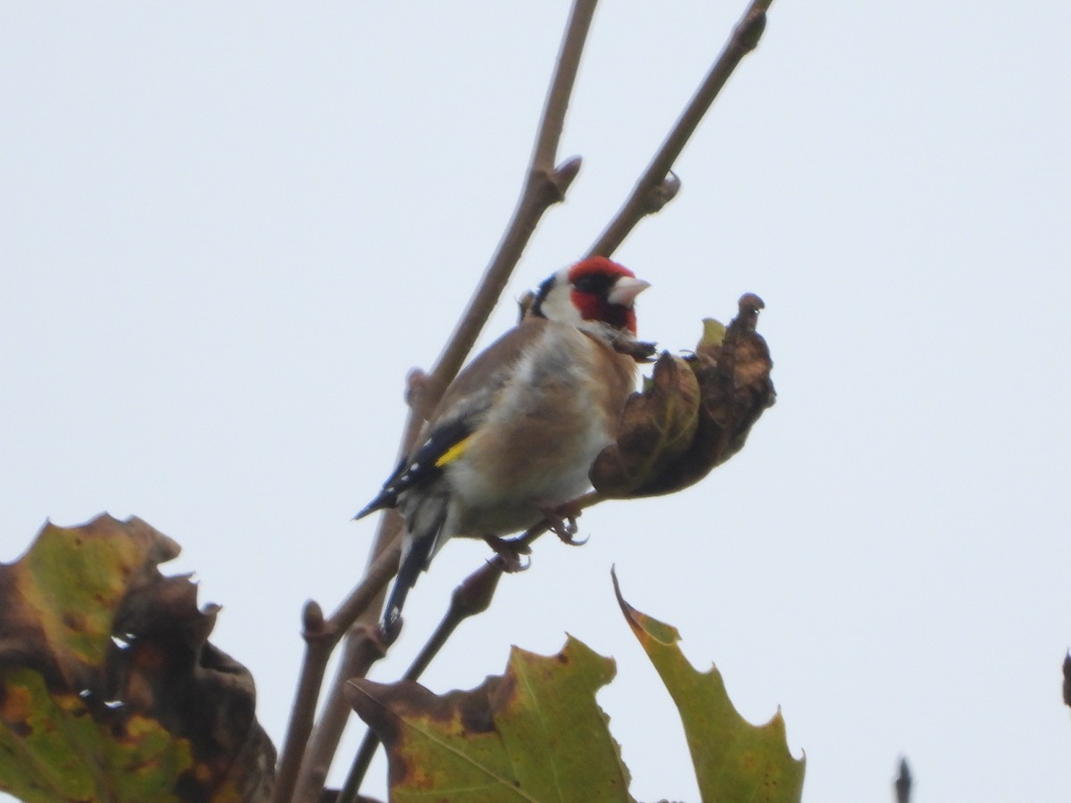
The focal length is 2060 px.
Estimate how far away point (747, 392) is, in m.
0.318
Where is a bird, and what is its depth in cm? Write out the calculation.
Pixel: (518, 423)
Edges: (384, 625), (634, 275)
Size in the image = √((634 - 384)² + (625 - 275)²) = 430 px
Actual size ≈ 11.0 cm
Distance from the camera = focal length · actual size / size in the image = 2060 · 11.0 / 430 = 52.7 cm
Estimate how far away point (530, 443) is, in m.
0.521
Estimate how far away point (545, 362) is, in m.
0.540
